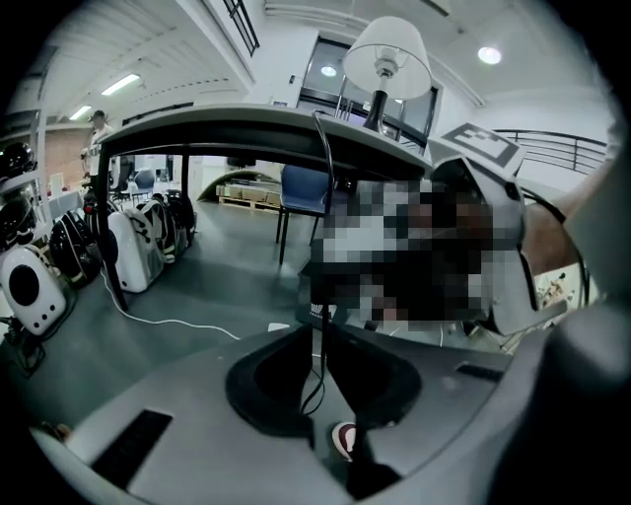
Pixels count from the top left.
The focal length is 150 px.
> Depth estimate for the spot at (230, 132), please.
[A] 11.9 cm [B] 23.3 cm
B
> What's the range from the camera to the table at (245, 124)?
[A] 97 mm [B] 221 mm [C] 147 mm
B
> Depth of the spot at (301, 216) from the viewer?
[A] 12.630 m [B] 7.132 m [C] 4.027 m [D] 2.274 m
D
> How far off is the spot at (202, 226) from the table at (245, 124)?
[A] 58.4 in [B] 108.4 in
A
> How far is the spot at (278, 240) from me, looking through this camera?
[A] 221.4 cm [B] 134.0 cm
B
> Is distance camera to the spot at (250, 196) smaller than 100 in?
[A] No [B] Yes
B
